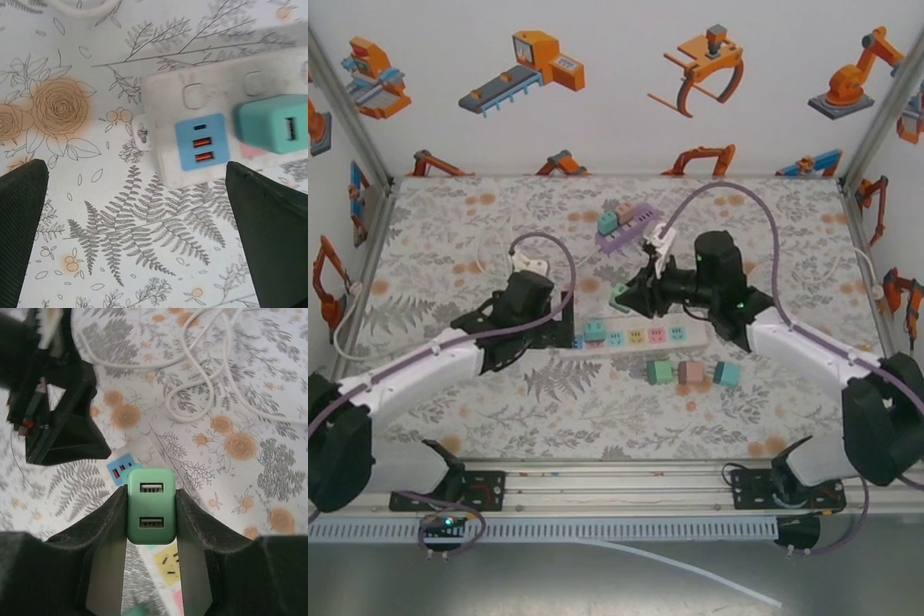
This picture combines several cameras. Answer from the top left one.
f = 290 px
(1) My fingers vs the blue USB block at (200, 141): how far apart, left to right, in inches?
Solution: From here, 1.7 inches to the right.
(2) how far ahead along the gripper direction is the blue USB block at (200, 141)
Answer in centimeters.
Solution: About 3.9 centimeters.
